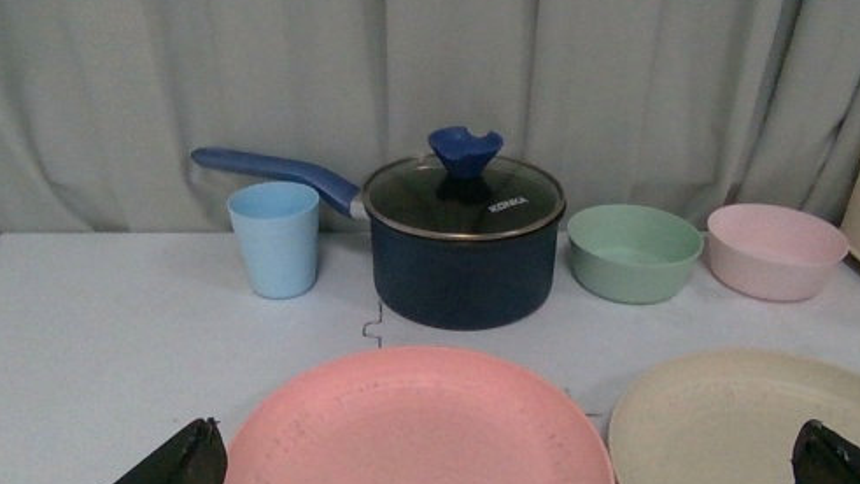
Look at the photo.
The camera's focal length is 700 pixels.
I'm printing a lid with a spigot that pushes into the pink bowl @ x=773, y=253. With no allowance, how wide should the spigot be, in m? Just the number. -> 0.11
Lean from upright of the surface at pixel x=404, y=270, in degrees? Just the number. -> 6
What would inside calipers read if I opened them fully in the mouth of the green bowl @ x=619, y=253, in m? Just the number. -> 0.11
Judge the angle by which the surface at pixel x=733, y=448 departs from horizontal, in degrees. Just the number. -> 0
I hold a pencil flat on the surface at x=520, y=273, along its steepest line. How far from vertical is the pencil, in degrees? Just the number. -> 4
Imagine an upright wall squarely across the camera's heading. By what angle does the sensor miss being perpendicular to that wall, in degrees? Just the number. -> 61
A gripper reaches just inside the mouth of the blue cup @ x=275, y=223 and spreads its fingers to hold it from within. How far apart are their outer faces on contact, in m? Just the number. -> 0.07
